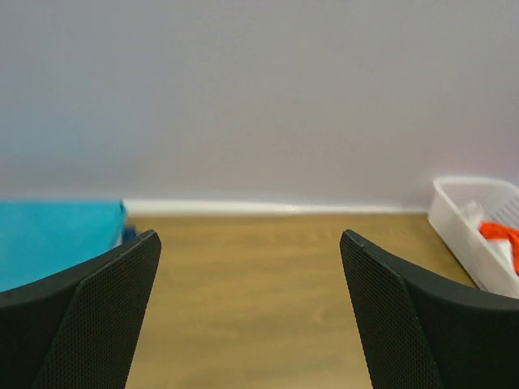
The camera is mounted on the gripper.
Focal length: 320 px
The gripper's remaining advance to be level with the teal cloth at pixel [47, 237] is 16.3 centimetres.
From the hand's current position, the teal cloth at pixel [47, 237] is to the left.
